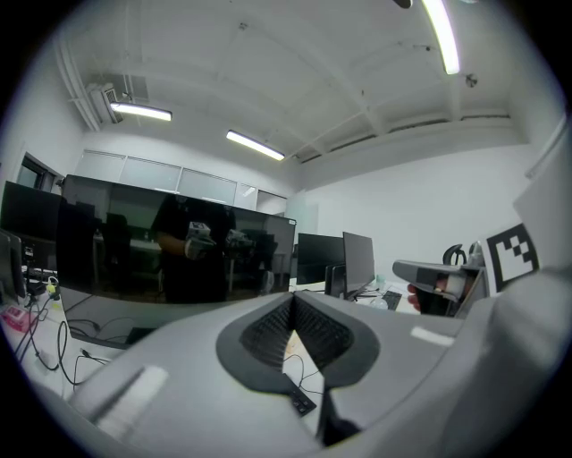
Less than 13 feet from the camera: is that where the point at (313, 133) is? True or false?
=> true
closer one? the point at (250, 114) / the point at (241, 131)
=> the point at (250, 114)
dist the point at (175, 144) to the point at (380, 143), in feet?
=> roughly 13.1 feet
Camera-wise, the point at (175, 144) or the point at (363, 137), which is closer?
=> the point at (175, 144)
